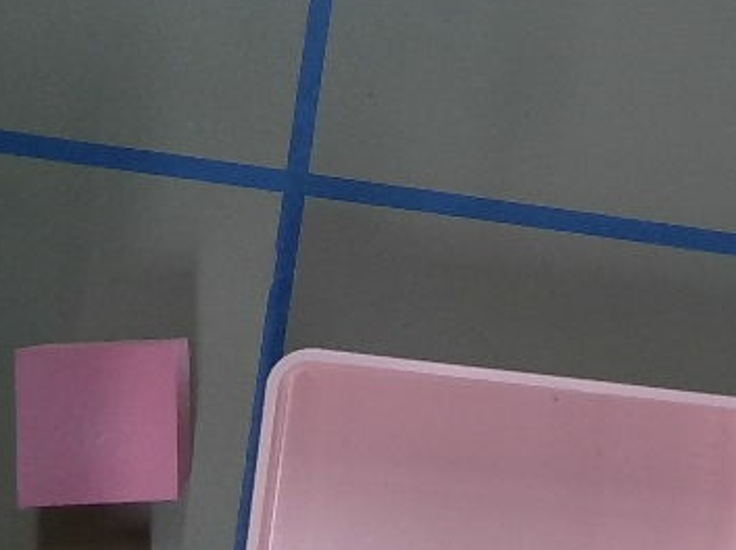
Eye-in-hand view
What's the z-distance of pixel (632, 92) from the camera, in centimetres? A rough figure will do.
45 centimetres
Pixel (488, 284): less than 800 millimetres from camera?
Yes
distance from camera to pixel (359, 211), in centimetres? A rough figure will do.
43 centimetres
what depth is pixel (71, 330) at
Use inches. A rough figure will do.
16 inches
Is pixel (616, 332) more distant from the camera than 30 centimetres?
Yes
